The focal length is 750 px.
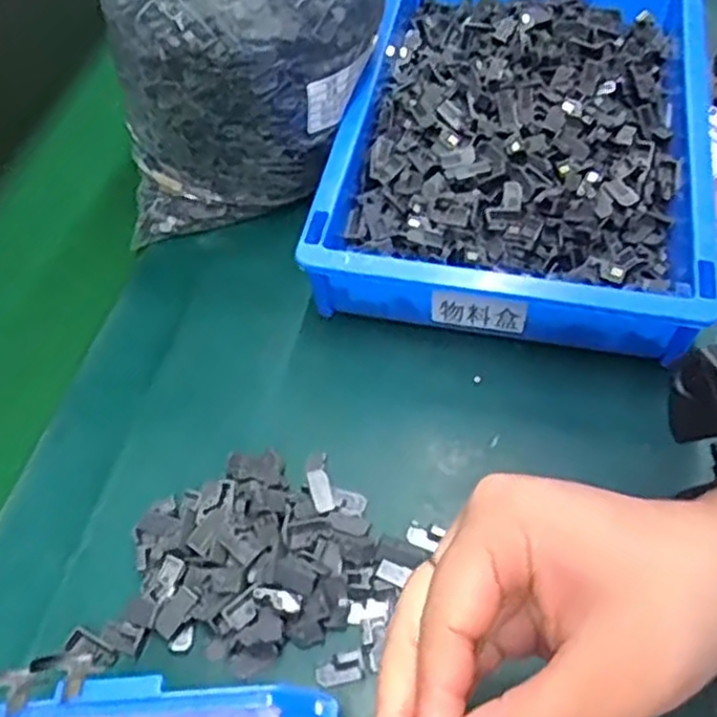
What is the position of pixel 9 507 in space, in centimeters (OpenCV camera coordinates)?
(-17.6, 7.5, 39.2)

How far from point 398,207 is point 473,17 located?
0.609ft

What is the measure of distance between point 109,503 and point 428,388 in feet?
0.59

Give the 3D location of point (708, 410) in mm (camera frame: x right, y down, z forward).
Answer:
(120, 18, 257)

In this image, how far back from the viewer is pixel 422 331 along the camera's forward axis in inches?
16.92

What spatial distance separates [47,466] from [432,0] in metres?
0.42

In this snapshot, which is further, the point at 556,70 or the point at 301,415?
the point at 556,70

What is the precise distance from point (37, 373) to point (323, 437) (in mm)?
183

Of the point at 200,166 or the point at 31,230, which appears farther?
the point at 31,230

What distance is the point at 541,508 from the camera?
214mm

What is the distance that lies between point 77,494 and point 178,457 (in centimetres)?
5.4

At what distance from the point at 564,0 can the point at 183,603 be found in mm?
466

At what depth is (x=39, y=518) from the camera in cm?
39.2

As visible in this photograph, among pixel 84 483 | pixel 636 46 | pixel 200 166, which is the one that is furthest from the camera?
pixel 636 46

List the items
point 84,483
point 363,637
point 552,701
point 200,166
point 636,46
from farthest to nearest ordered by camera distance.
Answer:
point 636,46
point 200,166
point 84,483
point 363,637
point 552,701

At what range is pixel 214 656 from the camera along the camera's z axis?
13.58 inches

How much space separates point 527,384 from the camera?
16.35 inches

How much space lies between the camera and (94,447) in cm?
40.6

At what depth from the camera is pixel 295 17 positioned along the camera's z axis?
0.38 meters

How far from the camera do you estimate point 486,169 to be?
434mm

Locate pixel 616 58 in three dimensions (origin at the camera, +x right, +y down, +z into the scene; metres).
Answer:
(0.173, -0.201, 0.489)

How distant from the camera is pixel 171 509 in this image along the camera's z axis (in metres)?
0.38
